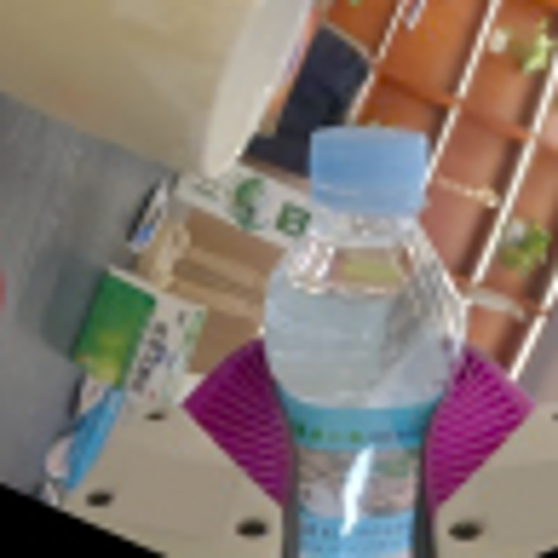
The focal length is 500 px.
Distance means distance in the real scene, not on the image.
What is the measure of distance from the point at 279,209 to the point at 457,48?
2285 mm

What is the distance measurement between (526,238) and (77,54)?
8.132ft

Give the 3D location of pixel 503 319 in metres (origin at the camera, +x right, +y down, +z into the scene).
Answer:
(1.163, 0.267, 2.500)

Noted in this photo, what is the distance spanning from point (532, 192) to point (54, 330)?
2540mm

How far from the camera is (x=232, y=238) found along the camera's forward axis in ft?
1.913

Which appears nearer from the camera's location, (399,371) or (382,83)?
(399,371)

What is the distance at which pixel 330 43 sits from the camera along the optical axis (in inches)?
37.28

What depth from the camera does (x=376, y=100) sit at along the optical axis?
2298 mm

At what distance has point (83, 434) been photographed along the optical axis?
1.439ft

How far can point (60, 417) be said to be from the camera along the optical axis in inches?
15.12

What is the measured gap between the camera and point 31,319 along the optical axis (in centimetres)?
26.2

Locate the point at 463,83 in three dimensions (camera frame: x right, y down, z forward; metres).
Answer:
(0.884, -0.916, 2.166)

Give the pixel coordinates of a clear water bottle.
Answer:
(359, 353)

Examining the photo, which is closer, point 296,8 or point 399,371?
point 399,371

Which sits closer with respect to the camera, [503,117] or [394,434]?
[394,434]

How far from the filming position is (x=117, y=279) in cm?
36.0

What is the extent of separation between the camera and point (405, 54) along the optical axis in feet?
7.438

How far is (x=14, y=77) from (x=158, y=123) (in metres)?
0.047
